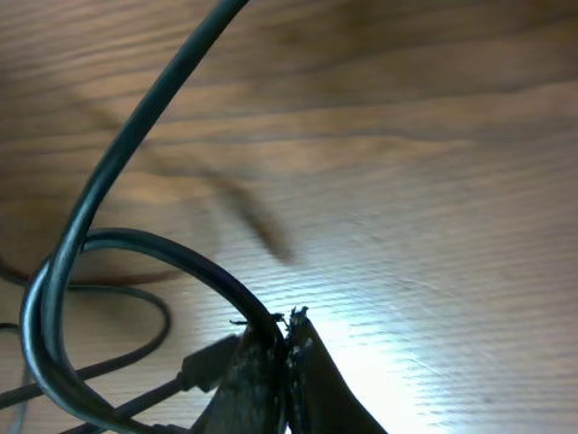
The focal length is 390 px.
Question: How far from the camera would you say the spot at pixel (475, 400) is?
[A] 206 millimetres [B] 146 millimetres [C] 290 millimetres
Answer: A

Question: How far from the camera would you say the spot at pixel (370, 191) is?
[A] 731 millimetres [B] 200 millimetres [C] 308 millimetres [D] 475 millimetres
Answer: B

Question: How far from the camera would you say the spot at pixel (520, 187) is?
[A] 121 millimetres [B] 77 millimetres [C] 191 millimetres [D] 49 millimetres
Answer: C

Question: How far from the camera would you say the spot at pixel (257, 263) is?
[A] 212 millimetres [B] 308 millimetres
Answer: A

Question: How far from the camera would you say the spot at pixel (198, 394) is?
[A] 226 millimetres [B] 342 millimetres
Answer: A

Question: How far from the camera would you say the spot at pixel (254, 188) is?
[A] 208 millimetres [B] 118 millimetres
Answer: A

